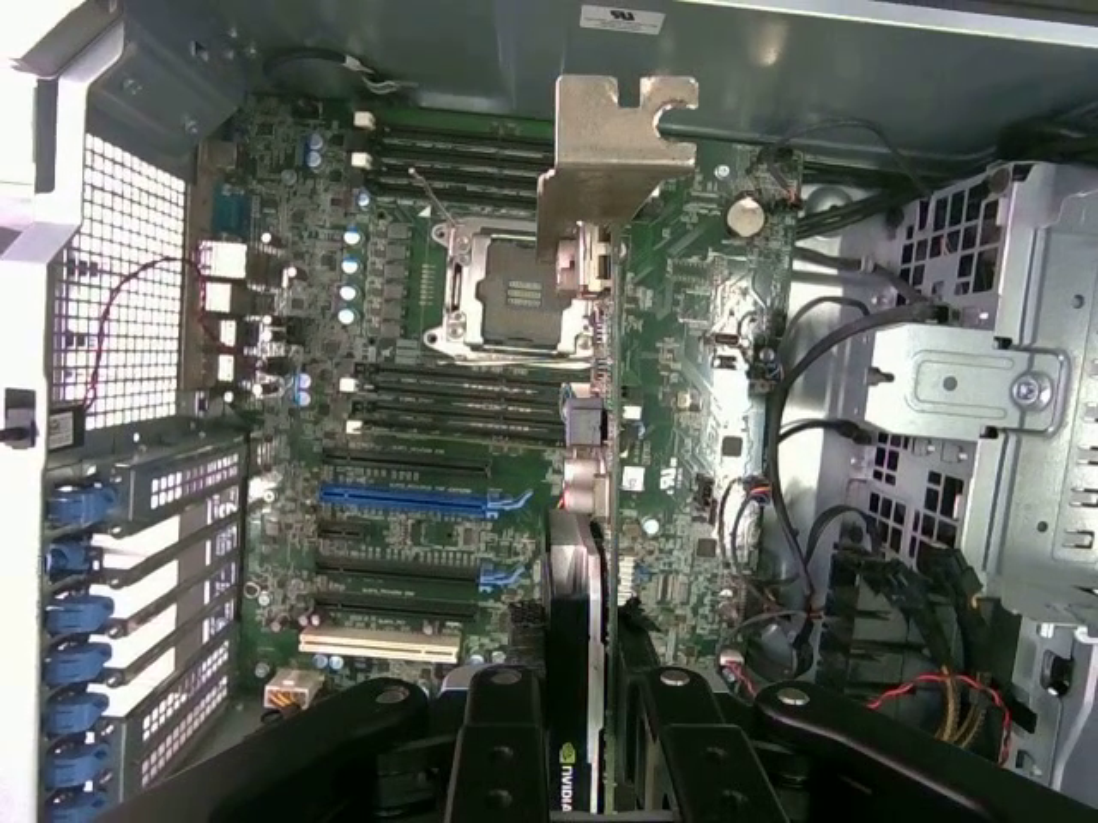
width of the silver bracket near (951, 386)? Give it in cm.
4.8cm.
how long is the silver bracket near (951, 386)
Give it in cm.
8.3cm.
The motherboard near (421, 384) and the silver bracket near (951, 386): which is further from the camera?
The motherboard.
